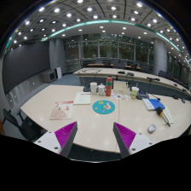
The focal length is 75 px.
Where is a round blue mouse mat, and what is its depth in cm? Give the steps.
Location: (103, 107)
Opposite edges: (92, 107), (114, 107)
Apparent size = 114 - 92 = 22 px
True size ≈ 21.8 cm
Depth = focal length · true size / apparent size = 75 · 21.8 / 22 = 74.3 cm
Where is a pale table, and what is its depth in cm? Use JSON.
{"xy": [94, 124], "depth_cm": 54.0}
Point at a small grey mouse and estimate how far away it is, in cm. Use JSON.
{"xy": [152, 129], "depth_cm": 39.3}
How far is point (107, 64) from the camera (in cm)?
280.0
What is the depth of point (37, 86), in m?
3.28
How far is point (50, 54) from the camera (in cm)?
355.8
